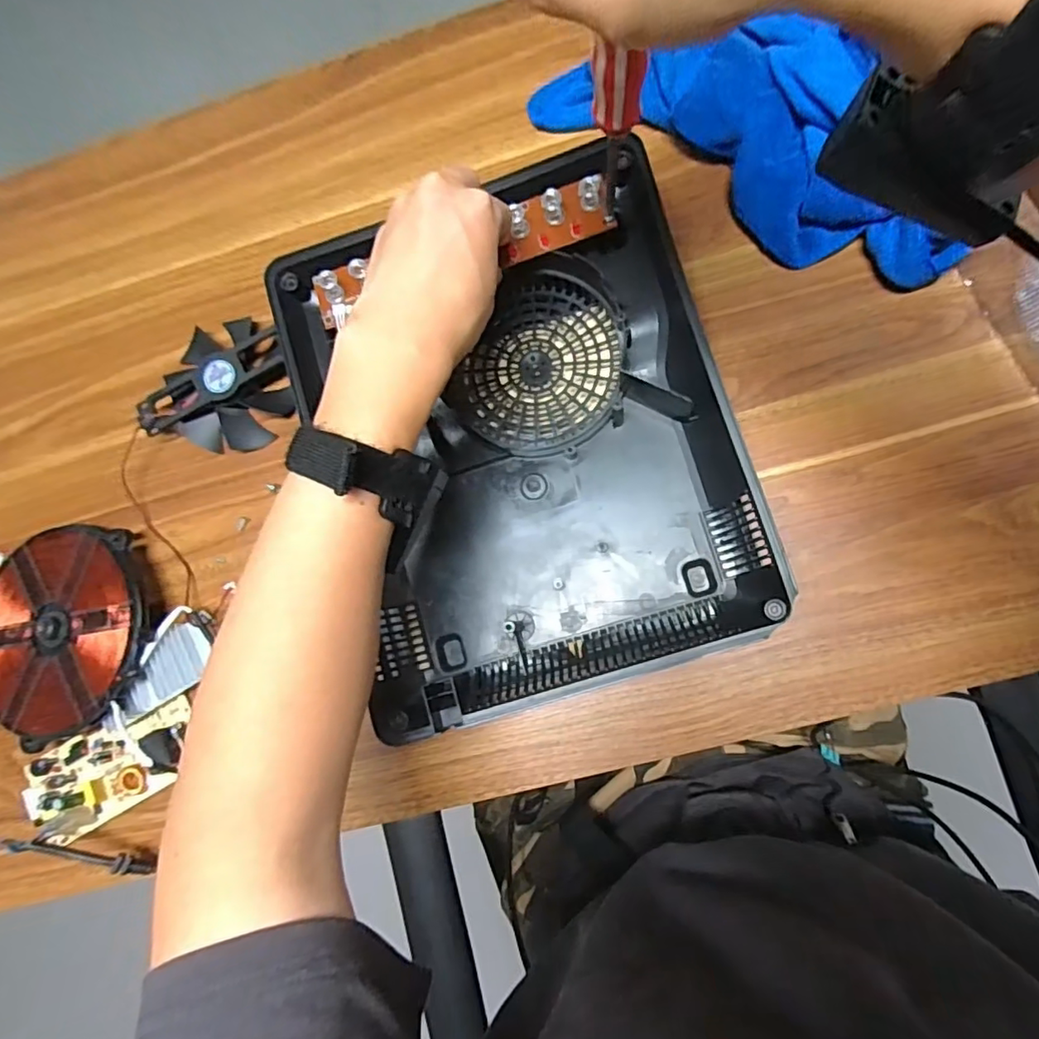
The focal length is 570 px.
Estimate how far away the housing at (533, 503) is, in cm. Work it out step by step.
Opposite edges: (494, 182), (639, 675)
True span ≈ 35.0 cm
Span in the image = sqrt((639 - 494)^2 + (675 - 182)^2) = 514 px
Distance from the camera = focal length * true span / span in the image = 570 * 35.0 / 514 = 38.8 cm
